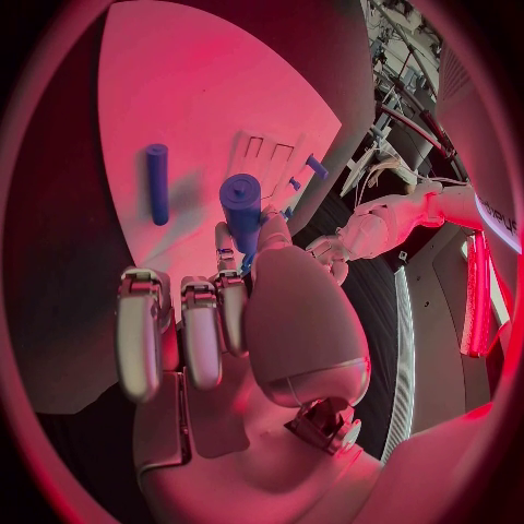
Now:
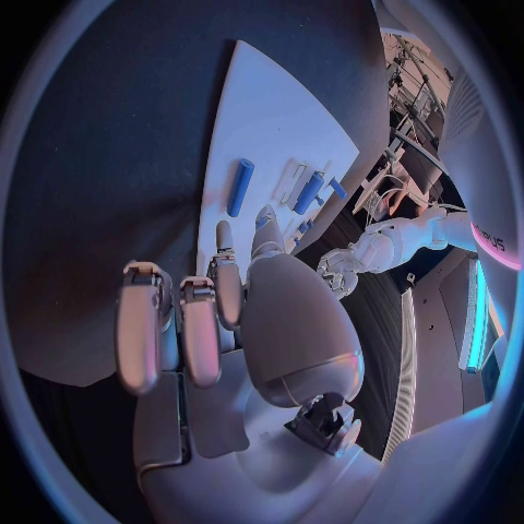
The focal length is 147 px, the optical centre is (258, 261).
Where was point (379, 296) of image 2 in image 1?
[372, 277]
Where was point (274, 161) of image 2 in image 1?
[212, 137]
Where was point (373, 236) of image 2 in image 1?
[364, 217]
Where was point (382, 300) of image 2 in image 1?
[375, 282]
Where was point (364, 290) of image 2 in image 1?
[356, 274]
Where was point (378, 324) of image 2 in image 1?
[372, 306]
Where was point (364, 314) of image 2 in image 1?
[357, 298]
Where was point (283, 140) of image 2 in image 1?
[218, 105]
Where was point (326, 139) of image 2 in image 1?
[292, 103]
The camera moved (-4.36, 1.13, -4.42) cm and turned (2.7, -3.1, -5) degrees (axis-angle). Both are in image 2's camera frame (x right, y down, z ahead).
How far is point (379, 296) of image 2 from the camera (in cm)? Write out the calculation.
Same point in image 1: (372, 277)
Lens distortion: too large to triangulate
Estimated depth ≈ 161.2 cm
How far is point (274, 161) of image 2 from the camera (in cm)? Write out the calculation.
Same point in image 1: (212, 137)
Lens distortion: too large to triangulate
Estimated depth ≈ 15.0 cm
